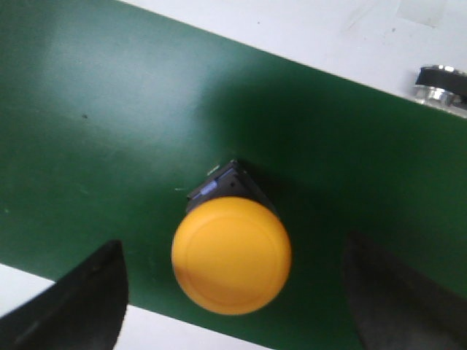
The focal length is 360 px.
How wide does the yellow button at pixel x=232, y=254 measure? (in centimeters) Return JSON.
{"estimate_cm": 3.8}

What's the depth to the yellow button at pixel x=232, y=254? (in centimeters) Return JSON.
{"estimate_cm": 11.2}

